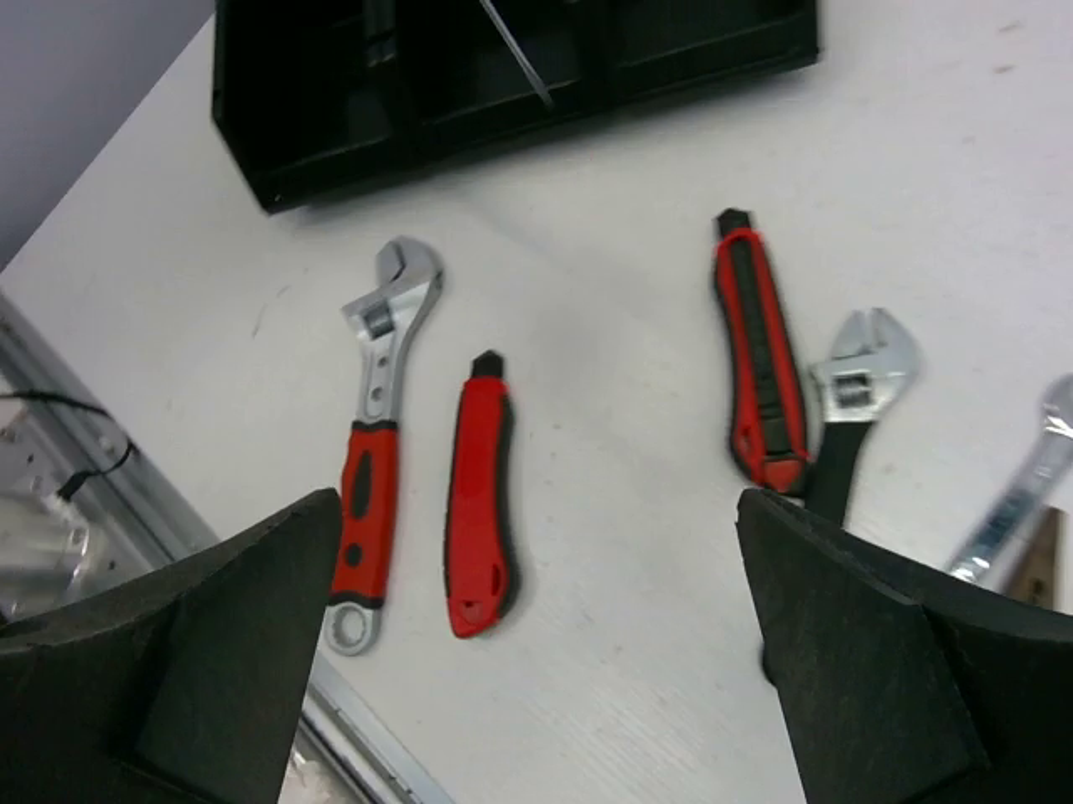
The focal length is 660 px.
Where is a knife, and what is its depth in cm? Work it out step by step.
Position in the image: (478, 503)
Edge pixels: (477, 374), (477, 633)
Size in pixels = 633 − 374 = 259 px
Real size ≈ 14.1 cm
Depth = focal length × real size ÷ size in pixels = 660 × 14.1 ÷ 259 = 35.9 cm
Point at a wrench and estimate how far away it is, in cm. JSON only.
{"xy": [378, 427], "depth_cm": 38.8}
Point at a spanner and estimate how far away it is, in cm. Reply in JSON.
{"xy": [1023, 494], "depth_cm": 29.7}
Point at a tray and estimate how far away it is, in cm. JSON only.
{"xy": [503, 101], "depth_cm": 39.1}
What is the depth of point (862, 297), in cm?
34.3
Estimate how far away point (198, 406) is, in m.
0.450
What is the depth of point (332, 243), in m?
0.455
